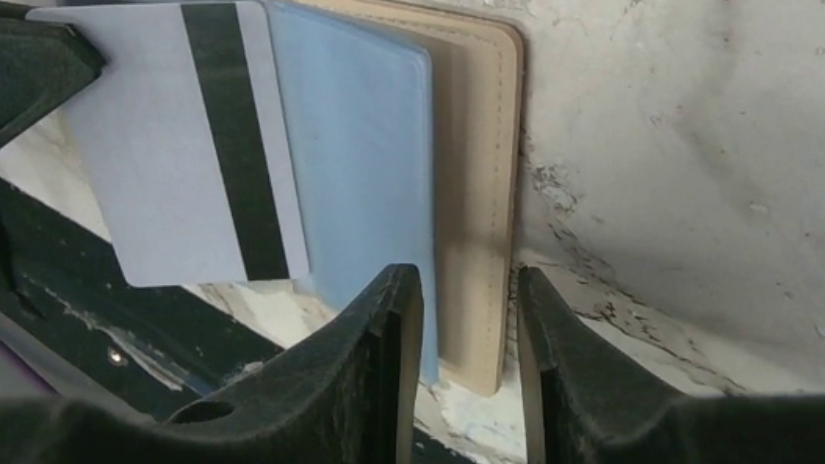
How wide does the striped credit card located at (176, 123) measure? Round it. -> Around 5 cm across.
